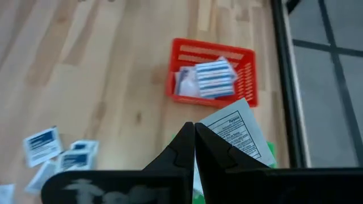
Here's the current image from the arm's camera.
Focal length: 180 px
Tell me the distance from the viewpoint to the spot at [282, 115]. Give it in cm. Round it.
36
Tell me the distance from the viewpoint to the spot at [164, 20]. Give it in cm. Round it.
41
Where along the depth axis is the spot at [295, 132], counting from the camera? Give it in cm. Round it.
33
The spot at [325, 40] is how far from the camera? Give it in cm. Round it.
156
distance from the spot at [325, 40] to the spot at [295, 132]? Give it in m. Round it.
1.70
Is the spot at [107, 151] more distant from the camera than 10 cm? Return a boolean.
True
